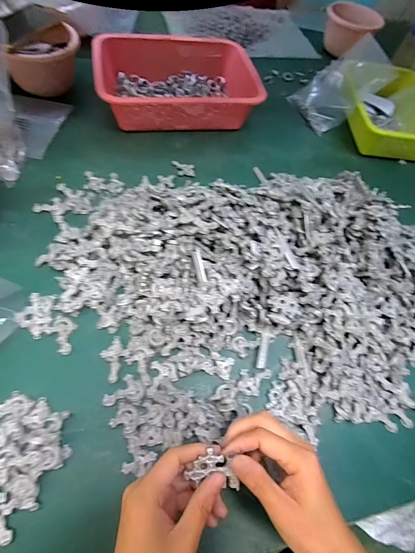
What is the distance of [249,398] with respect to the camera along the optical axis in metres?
0.355

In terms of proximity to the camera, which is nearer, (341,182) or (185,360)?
(185,360)

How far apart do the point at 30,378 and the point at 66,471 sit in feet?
0.350

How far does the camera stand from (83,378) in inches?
13.65

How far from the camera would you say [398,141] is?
64.8 cm

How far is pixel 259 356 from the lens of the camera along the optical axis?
37.1 centimetres

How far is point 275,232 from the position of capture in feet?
1.317

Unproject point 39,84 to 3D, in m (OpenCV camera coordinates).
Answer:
(-0.300, -0.343, 0.542)

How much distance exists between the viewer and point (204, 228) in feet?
1.283

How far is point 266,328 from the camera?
0.394 m

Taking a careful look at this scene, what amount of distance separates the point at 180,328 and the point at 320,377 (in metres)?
0.181

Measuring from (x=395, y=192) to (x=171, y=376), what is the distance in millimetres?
578

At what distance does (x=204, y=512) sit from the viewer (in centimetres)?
23.0

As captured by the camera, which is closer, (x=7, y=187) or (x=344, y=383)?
(x=344, y=383)

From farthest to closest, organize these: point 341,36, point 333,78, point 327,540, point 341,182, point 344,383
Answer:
1. point 341,36
2. point 333,78
3. point 341,182
4. point 344,383
5. point 327,540

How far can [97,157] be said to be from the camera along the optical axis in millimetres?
539

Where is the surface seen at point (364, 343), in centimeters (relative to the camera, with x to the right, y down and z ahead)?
(19.6, 8.4, 38.0)

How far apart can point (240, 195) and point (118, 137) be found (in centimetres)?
29.8

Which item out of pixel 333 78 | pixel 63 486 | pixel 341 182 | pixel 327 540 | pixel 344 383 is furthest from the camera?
pixel 333 78

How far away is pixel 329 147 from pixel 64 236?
55.7cm

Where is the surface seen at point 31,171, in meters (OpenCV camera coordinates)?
(-0.290, -0.172, 0.501)

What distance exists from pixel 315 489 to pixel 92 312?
0.985 feet
